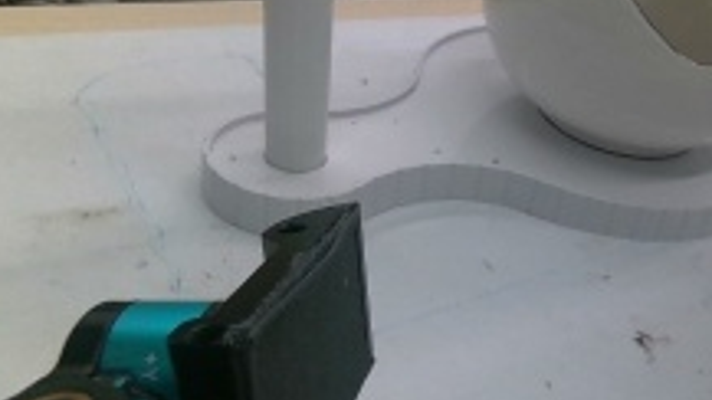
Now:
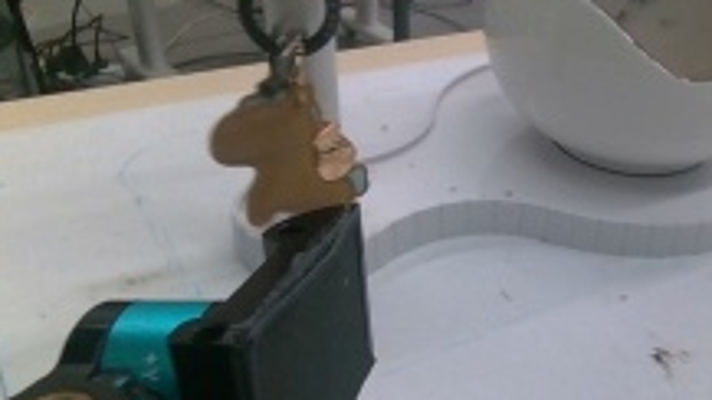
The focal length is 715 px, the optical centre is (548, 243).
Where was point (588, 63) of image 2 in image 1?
[594, 34]
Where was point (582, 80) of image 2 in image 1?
[585, 51]
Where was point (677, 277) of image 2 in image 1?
[660, 262]
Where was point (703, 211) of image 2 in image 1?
[689, 198]
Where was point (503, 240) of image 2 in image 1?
[486, 209]
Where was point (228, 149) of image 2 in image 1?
moved
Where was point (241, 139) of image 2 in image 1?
moved
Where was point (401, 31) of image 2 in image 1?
out of view
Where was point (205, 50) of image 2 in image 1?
out of view
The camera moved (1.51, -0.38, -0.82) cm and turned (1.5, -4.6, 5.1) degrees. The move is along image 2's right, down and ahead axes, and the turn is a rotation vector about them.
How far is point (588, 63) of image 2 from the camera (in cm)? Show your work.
Match in image 1: (594, 34)
Lens distortion: small
With the camera's turn undone = (594, 34) rotated by (-1.5, 4.6, -5.1) degrees = (633, 47)
Parallax in x = 633 - 588 = 45 px
Pixels from centre = 633 - 548 = 85 px
Depth = (focal length * move right - pixels from centre * move ahead) / parallax = (715 * 1.51 - 85 * (-0.82)) / 45 = (1079.65 - (-69.7)) / 45 = 1149.35 / 45 = 25.5 cm
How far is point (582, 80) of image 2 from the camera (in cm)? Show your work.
Match in image 1: (585, 51)
Lens distortion: small
With the camera's turn undone = (585, 51) rotated by (-1.5, 4.6, -5.1) degrees = (626, 65)
Parallax in x = 626 - 582 = 44 px
Pixels from centre = 626 - 548 = 78 px
Depth = (focal length * move right - pixels from centre * move ahead) / parallax = (715 * 1.51 - 78 * (-0.82)) / 44 = (1079.65 - (-63.96)) / 44 = 1143.61 / 44 = 26.0 cm
